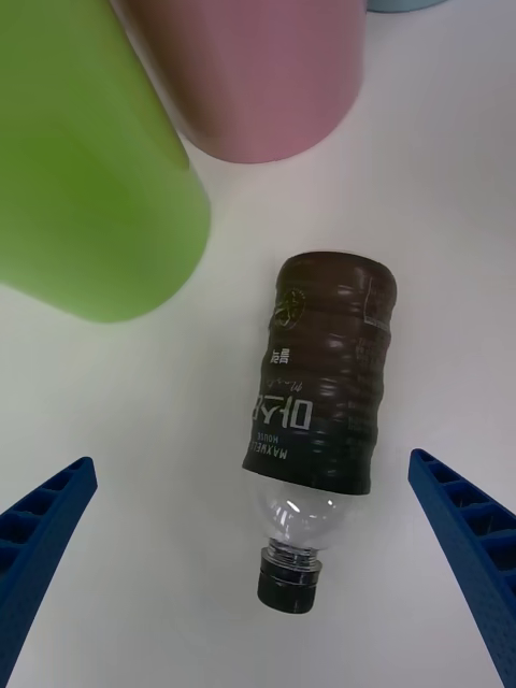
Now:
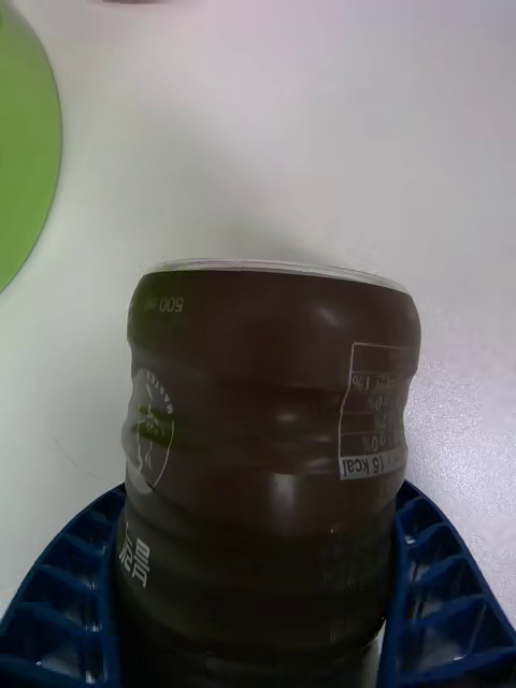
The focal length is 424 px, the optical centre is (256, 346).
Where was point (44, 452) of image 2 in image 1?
[194, 374]
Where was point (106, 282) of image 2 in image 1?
[232, 288]
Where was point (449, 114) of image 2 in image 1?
[397, 211]
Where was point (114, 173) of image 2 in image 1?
[237, 238]
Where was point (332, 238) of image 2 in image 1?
hidden
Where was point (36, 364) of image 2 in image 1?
[192, 330]
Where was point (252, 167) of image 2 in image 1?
[306, 234]
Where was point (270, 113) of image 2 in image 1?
[315, 211]
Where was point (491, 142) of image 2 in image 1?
[416, 222]
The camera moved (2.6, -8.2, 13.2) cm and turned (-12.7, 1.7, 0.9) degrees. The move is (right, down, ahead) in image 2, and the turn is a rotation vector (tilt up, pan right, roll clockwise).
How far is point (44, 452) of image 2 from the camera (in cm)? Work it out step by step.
In image 1: (194, 374)
Lens distortion: small
Without the rotation = (194, 374) rotated by (12.7, -1.7, -0.9) degrees = (180, 280)
Disparity in y = 280 − 452 = -172 px
Pixels from centre = 280 − 346 = -66 px
Depth = (focal length × move down − pixels from centre × move ahead) / disparity = (424 × (-8.2) − (-66) × 13.2) / (-172) = (-3476.8 − (-871.2)) / (-172) = -2605.6 / (-172) = 15.1 cm
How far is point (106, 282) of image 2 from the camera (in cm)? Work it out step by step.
In image 1: (232, 288)
Lens distortion: small
Without the rotation = (232, 288) rotated by (12.7, -1.7, -0.9) degrees = (216, 188)
Disparity in x = 216 − 106 = 110 px
Pixels from centre = 216 − 256 = -40 px
Depth = (focal length × move right − pixels from centre × move ahead) / disparity = (424 × 2.6 − (-40) × 13.2) / 110 = (1102.4 − (-528)) / 110 = 1630.4 / 110 = 14.8 cm
